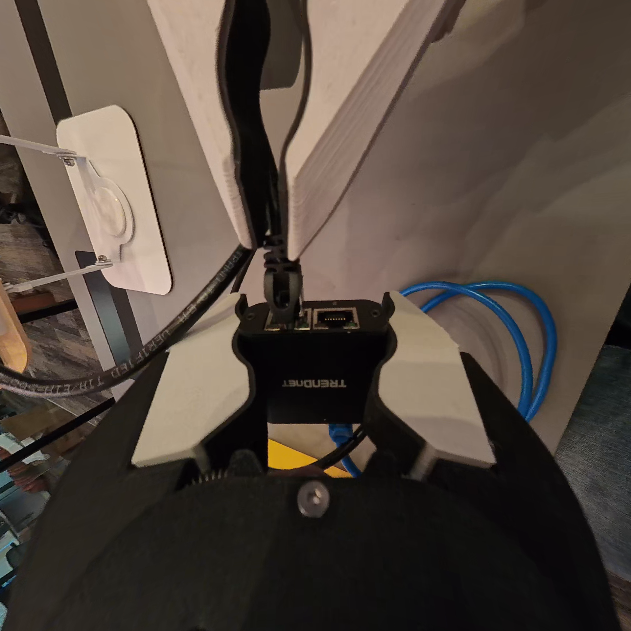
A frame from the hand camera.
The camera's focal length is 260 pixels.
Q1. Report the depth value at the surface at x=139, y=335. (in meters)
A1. Depth: 0.466 m.

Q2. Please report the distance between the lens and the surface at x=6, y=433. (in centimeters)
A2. It's 278.5 cm away.

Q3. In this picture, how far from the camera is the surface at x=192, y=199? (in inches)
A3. I'd say 12.0 in.

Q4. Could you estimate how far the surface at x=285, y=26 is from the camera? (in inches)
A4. Somewhere near 3.2 in.

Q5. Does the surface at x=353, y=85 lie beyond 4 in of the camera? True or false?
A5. False

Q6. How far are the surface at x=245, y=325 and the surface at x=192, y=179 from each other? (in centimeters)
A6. Roughly 27.6 cm in a straight line.

